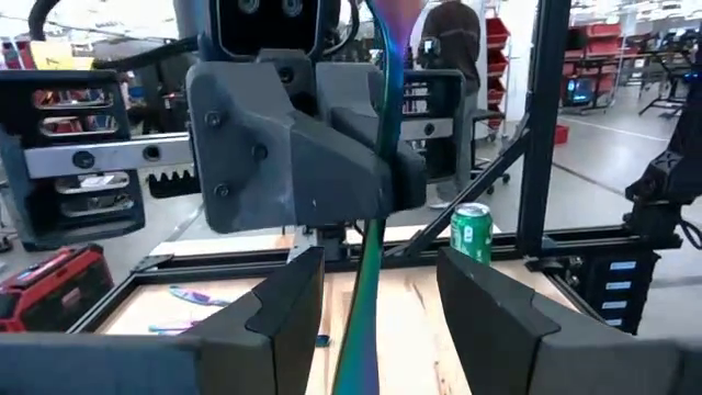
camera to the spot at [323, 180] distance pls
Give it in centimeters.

11.0

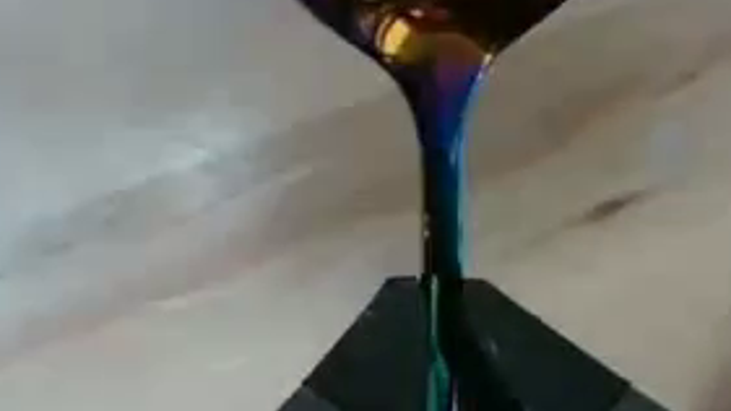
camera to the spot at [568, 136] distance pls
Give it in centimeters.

14.7

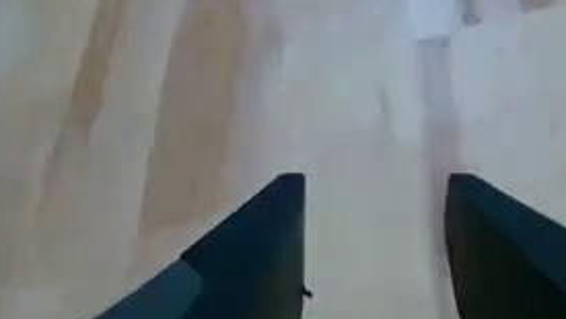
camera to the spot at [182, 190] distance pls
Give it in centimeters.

20.1

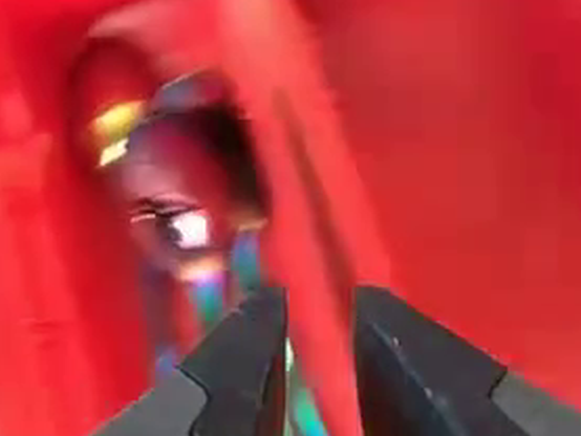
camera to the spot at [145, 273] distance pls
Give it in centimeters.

28.2

